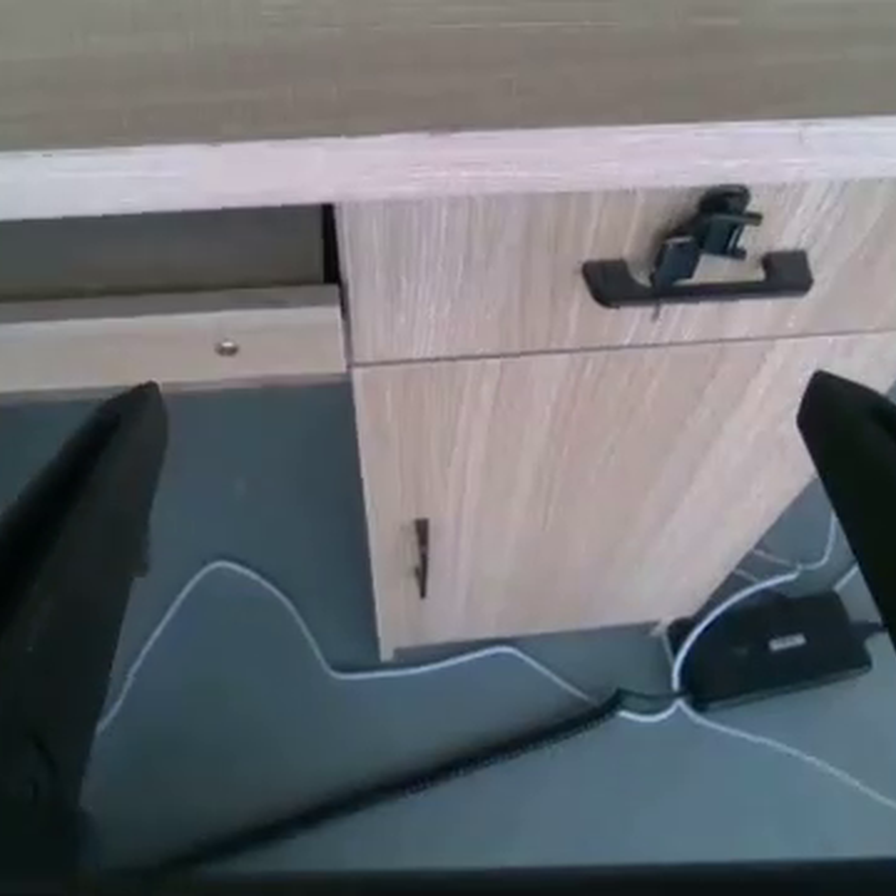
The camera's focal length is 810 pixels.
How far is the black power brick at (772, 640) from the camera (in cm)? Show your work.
True size ≈ 11.4 cm
Endpoints: (763, 592), (782, 687)
Size in the image = √((782 − 763)² + (687 − 592)²) = 97 px
Distance from the camera = focal length × true size / size in the image = 810 × 11.4 / 97 = 95.2 cm
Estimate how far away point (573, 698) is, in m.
0.950
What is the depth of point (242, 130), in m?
0.289
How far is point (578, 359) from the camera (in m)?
0.434
